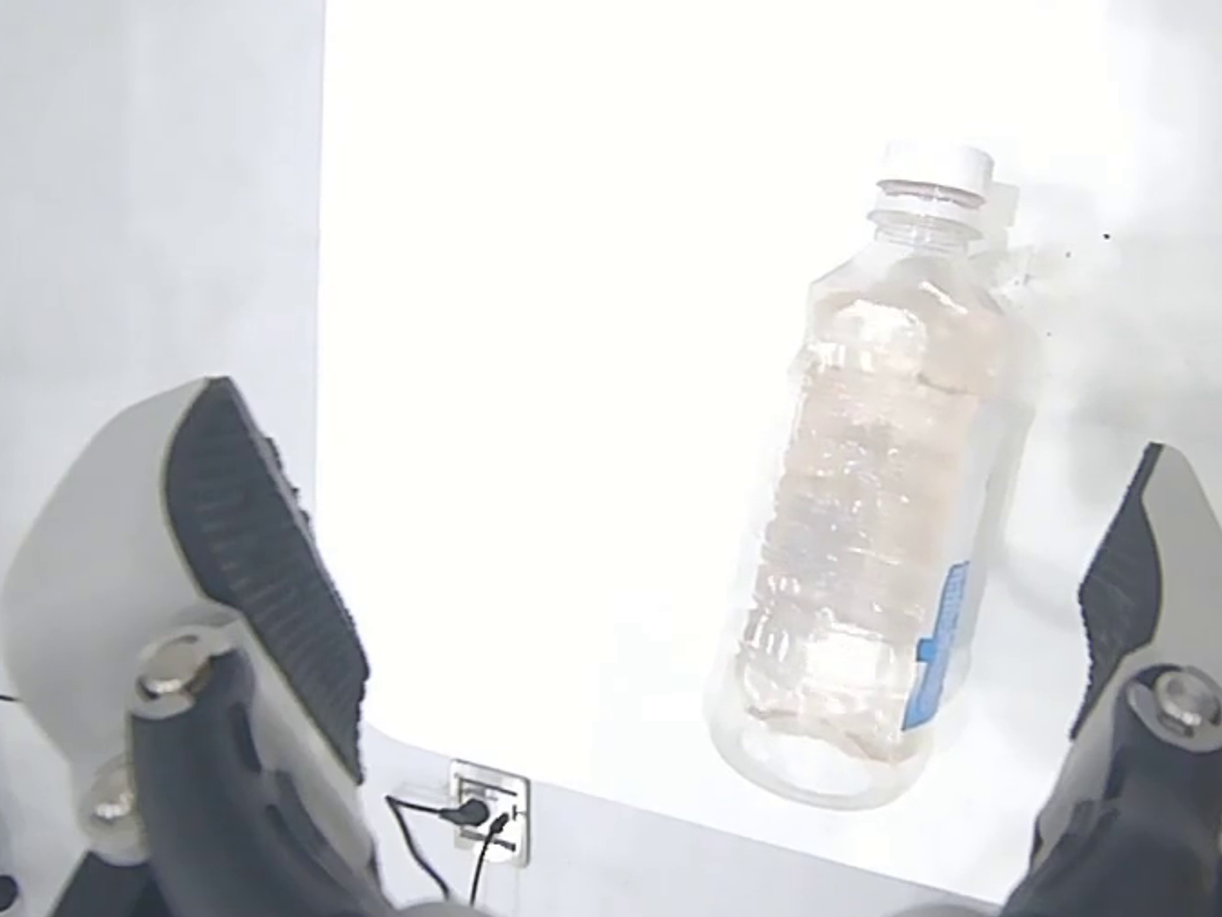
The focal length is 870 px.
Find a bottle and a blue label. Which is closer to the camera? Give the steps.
Bottle: at (839, 670), depth ≈ 28.7 cm
Blue label: at (936, 643), depth ≈ 23.6 cm
Comparison: 23.6 < 28.7
Closer to the camera: blue label
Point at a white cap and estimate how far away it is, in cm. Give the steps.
Location: (959, 171)
Opposite edges: (882, 159), (989, 180)
Apparent size = √((989 − 882)² + (180 − 159)²) = 109 px
Physical size ≈ 3.3 cm
Depth = focal length × physical size / apparent size = 870 × 3.3 / 109 = 26.3 cm
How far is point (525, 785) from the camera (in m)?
1.056
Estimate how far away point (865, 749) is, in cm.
27.9
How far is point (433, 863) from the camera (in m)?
1.116
